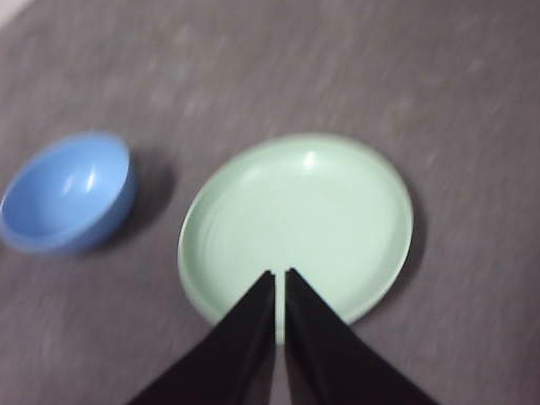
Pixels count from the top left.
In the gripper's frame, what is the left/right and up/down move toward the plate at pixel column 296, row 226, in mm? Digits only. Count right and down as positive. [16, 127]
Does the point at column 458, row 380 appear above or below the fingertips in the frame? below
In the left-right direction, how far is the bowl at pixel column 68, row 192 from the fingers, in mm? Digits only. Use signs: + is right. -225
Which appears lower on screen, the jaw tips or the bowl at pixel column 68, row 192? the jaw tips
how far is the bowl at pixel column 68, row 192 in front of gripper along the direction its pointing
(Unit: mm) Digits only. 364
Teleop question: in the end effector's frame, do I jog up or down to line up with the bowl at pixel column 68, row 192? down
